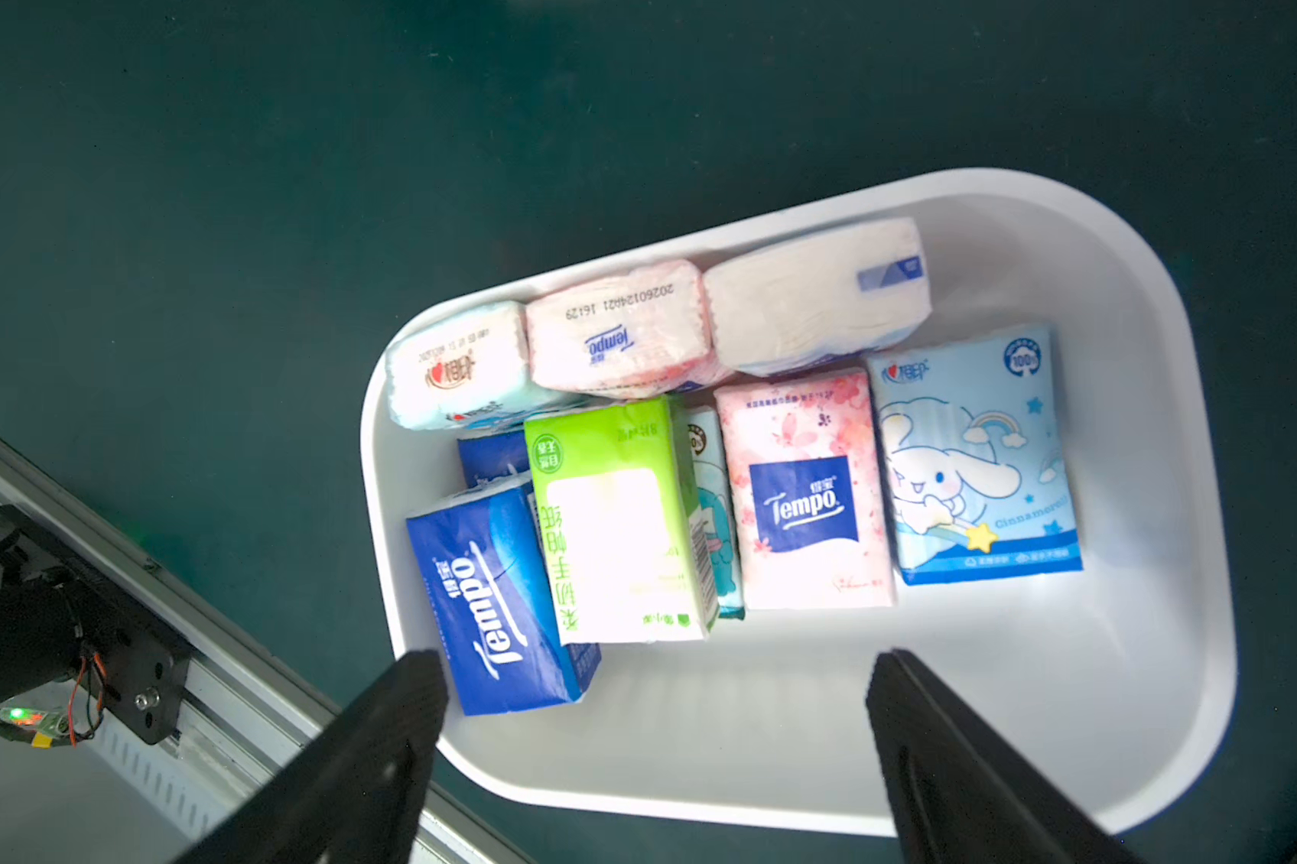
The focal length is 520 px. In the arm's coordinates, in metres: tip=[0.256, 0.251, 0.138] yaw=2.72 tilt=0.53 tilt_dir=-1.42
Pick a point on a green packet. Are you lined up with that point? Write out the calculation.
Green packet: pixel (632, 579)
Spot straight below the gripper: (731, 539)
Gap right in the picture ≈ -0.027 m
Gap up in the picture ≈ -0.006 m
Picture right, in the arm's axes = (cos(yaw), sin(yaw)) = (cos(2.72), sin(2.72)) = (-0.912, 0.409)
Picture up, in the arm's axes = (-sin(yaw), cos(yaw)) = (-0.409, -0.912)
Move = gap right × picture right + gap up × picture up = -0.027 × (-0.912, 0.409) + (-0.006) × (-0.409, -0.912) = (0.027, -0.006) m
Target = tip + move = (0.256, 0.251) + (0.027, -0.006) = (0.283, 0.245) m
Length of the move = √(0.027² + (-0.006)²) = 0.028 m
Lined up (within 0.02 m)? 0.028 ≥ 0.02, so no
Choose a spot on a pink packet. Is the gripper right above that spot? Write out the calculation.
Pink packet: pixel (794, 426)
Spot straight below the gripper: (731, 539)
Gap right in the picture ≈ 0.022 m
Gap up in the picture ≈ 0.041 m
Picture right, in the arm's axes = (cos(yaw), sin(yaw)) = (cos(2.72), sin(2.72)) = (-0.912, 0.409)
Picture up, in the arm's axes = (-sin(yaw), cos(yaw)) = (-0.409, -0.912)
Move = gap right × picture right + gap up × picture up = 0.022 × (-0.912, 0.409) + 0.041 × (-0.409, -0.912) = (-0.037, -0.028) m
Target = tip + move = (0.256, 0.251) + (-0.037, -0.028) = (0.219, 0.223) m
Length of the move = √((-0.037)² + (-0.028)²) = 0.046 m
Lined up (within 0.02 m)? 0.046 ≥ 0.02, so no
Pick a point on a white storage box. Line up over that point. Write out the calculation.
White storage box: pixel (723, 728)
Spot straight below the gripper: (731, 539)
Gap right in the picture ≈ -0.001 m
Gap up in the picture ≈ -0.068 m
Picture right, in the arm's axes = (cos(yaw), sin(yaw)) = (cos(2.72), sin(2.72)) = (-0.912, 0.409)
Picture up, in the arm's axes = (-sin(yaw), cos(yaw)) = (-0.409, -0.912)
Move = gap right × picture right + gap up × picture up = -0.001 × (-0.912, 0.409) + (-0.068) × (-0.409, -0.912) = (0.029, 0.062) m
Target = tip + move = (0.256, 0.251) + (0.029, 0.062) = (0.285, 0.313) m
Length of the move = √(0.029² + 0.062²) = 0.068 m
Lined up to begin with (within 0.02 m)? 0.068 ≥ 0.02, so no
